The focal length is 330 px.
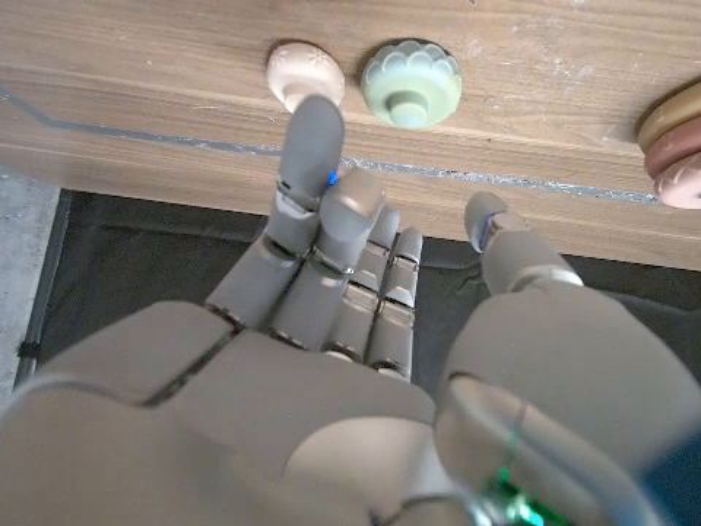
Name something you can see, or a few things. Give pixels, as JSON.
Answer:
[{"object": "green ring", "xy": [409, 84]}]

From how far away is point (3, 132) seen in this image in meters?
0.402

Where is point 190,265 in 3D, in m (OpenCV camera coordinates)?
(-0.279, 0.005, 0.590)

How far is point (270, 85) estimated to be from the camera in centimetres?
21.9

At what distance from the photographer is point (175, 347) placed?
6.7 cm

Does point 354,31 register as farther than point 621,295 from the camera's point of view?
No

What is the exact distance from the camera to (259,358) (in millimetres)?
68

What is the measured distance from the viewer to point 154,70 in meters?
0.251

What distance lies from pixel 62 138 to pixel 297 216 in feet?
1.459

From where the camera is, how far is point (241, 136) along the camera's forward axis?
12.92 inches

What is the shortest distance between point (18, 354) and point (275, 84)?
687mm

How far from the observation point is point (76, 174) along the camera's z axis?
51.7 cm

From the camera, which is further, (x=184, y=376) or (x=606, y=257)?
(x=606, y=257)

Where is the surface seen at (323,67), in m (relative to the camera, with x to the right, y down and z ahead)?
(-0.016, -0.109, 0.204)

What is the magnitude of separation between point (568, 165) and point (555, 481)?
12.54 inches

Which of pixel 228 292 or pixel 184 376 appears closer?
pixel 184 376

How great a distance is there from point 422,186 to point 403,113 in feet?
0.584

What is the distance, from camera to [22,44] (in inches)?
9.74
